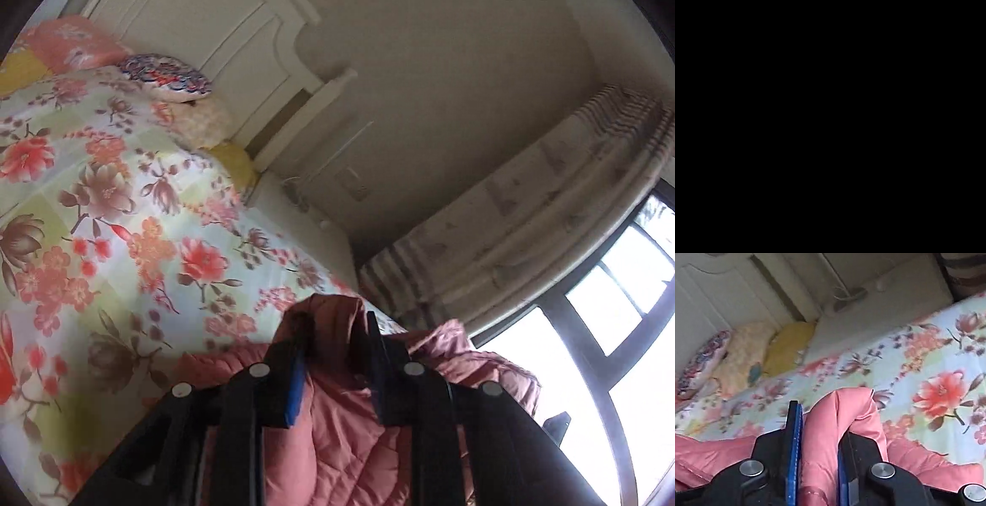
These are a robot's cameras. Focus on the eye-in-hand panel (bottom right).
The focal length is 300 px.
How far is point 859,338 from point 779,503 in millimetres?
855

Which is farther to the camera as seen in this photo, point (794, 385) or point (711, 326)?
point (711, 326)

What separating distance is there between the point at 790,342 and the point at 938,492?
3.822 feet

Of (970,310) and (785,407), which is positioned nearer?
(970,310)

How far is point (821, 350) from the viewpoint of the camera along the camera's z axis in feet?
3.291

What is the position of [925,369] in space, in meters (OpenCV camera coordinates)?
(0.138, -0.012, 0.418)

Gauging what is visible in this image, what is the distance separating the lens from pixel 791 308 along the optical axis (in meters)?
1.276

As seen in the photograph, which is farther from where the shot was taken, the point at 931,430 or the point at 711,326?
the point at 711,326

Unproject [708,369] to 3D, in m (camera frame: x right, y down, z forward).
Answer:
(-0.498, -0.031, 1.158)

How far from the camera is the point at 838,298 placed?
1.202m

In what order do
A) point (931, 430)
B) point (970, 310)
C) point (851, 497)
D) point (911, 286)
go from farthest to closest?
point (911, 286)
point (970, 310)
point (931, 430)
point (851, 497)

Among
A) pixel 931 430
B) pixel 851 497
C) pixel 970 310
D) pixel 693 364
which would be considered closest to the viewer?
pixel 851 497

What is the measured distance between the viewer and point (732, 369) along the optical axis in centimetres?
114.5

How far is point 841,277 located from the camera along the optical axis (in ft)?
3.835

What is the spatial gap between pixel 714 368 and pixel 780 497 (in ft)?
3.938

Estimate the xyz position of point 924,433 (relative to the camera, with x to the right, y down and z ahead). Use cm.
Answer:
(11.1, 6.7, 34.1)

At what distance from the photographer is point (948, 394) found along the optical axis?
0.360 m

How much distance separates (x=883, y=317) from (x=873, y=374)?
0.477 metres

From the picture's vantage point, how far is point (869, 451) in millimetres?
92

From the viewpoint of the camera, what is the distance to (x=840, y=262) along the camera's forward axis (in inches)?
44.36

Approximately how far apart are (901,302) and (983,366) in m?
0.596

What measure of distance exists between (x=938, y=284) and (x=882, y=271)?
326 millimetres

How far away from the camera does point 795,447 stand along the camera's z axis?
0.093 meters
